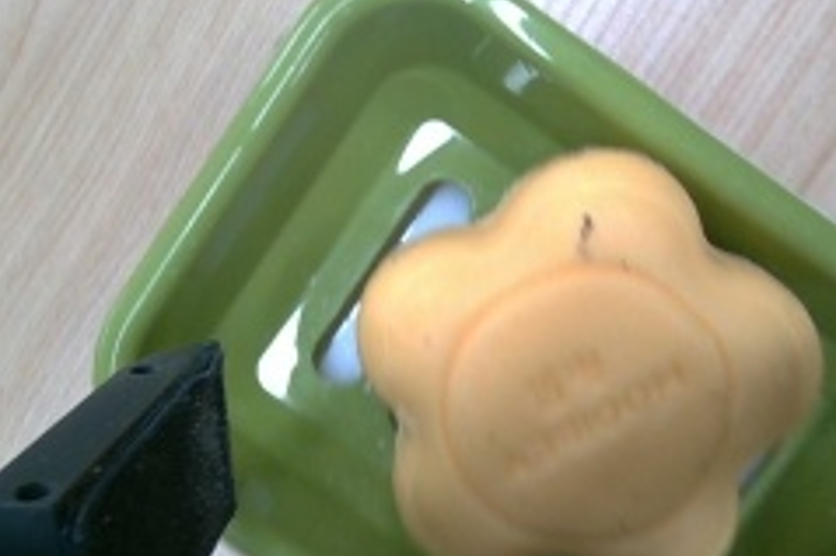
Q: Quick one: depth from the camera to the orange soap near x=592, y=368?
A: 100mm.
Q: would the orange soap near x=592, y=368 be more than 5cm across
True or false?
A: True.
